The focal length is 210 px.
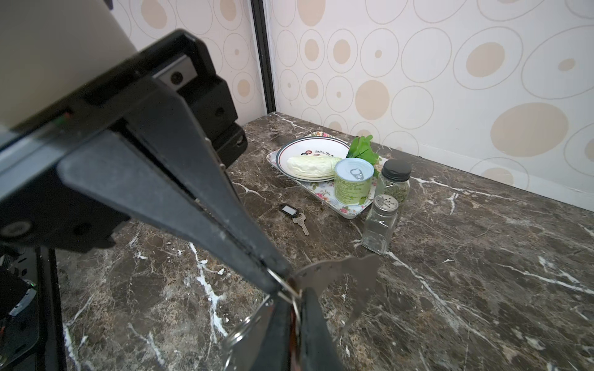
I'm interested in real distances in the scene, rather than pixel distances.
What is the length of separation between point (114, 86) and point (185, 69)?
0.029 meters

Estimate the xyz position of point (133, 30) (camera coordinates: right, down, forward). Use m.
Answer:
(-0.413, -0.363, 0.525)

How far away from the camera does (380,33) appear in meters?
0.517

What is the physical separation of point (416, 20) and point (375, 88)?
0.159 meters

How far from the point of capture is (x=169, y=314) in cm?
28.9

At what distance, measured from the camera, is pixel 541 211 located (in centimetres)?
38.3

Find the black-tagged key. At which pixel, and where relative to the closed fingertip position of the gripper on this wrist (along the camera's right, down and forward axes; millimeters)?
(294, 213), offset (-4, 6, 318)

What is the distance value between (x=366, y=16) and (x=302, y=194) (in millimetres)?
450

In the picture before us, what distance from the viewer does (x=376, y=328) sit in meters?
0.260

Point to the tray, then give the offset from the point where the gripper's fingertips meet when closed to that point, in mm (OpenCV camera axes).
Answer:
(350, 213), offset (105, 5, 307)

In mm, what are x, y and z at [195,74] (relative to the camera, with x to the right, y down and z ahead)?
(-51, -51, 104)

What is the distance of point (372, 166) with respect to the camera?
40.8 cm

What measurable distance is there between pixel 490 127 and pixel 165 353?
2.273ft

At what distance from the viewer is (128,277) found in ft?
1.100

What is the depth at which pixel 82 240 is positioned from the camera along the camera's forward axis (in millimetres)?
92

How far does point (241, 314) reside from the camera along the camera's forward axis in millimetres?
283

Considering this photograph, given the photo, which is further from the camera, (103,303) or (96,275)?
(96,275)

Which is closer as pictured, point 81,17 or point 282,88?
point 81,17

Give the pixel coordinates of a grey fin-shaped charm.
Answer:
(337, 273)

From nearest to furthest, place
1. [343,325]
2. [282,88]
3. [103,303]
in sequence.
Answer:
[343,325] < [103,303] < [282,88]
